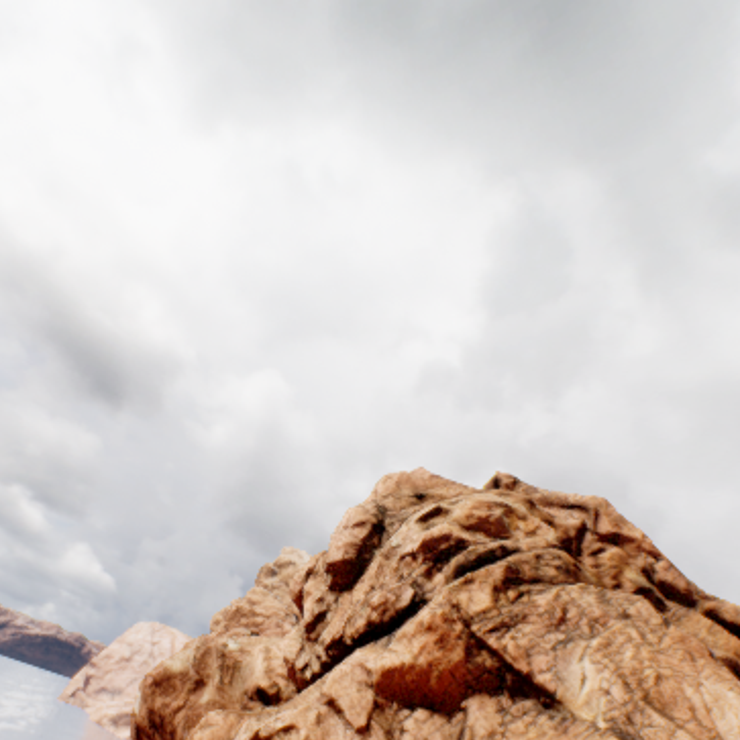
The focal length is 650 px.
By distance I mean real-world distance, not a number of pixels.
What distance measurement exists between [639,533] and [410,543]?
43.7 ft

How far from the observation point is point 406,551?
26760 millimetres

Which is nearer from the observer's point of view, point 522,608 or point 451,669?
point 451,669

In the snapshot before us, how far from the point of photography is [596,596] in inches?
1032

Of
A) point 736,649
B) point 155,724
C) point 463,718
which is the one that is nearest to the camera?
point 463,718

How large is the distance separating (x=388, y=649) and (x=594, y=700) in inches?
285

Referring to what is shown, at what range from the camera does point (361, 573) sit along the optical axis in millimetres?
27752

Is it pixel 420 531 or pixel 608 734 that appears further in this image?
pixel 420 531

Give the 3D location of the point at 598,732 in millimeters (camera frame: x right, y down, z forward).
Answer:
(7518, 12221, 20857)

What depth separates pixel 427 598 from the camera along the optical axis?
25.3m

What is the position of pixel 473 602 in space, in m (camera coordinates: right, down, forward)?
(3.93, 9.19, 24.45)

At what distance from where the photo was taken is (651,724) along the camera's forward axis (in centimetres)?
2145

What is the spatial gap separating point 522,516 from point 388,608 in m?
8.23

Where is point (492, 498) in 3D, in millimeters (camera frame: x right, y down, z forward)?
(5403, 6227, 29780)

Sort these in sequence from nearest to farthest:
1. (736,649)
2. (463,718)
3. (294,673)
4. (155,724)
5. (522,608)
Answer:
(463,718)
(522,608)
(294,673)
(736,649)
(155,724)

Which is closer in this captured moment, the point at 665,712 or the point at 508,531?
the point at 665,712

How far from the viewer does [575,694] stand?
73.2 feet

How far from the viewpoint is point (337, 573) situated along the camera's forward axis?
27.7m

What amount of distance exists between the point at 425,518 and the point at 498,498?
4056 mm

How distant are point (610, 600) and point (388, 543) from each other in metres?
9.08

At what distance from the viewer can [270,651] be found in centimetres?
3388

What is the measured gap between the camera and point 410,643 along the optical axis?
23.4 m

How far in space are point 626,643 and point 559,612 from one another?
2.56 meters
